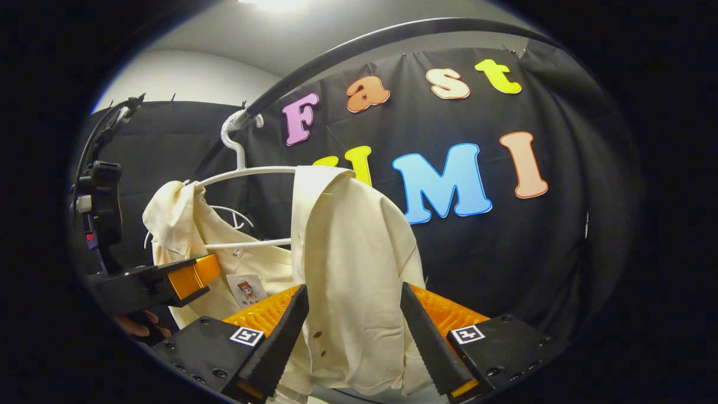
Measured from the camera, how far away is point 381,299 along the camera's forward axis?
0.20 m

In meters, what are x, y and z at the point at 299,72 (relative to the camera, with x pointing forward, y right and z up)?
(0.121, -0.050, 0.126)

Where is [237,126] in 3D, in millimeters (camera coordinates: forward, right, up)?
(185, -149, 108)

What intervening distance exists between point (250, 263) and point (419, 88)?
93.5 cm

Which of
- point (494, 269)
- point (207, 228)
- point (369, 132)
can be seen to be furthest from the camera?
point (369, 132)

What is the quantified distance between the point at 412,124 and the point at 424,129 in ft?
0.19

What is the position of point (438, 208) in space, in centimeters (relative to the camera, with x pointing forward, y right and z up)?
(67.6, 29.8, -2.5)

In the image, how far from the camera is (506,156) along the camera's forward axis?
563mm

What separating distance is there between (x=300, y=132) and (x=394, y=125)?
0.51m

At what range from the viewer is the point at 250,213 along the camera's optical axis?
3.322 ft

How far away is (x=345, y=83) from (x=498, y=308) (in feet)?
4.92

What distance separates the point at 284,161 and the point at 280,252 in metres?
0.87

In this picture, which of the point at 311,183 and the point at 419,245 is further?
the point at 419,245

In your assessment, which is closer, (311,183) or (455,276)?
(311,183)

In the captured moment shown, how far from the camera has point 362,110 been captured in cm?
81.0

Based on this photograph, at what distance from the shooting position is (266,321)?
0.08m

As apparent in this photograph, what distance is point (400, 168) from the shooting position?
0.74 metres

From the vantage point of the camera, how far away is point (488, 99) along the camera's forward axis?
57.1cm

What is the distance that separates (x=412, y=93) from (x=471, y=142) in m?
0.36

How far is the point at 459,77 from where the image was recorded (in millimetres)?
617

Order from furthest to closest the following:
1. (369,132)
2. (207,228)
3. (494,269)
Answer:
1. (369,132)
2. (494,269)
3. (207,228)

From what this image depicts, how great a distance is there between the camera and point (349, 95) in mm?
835

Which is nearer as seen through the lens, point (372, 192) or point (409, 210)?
point (372, 192)
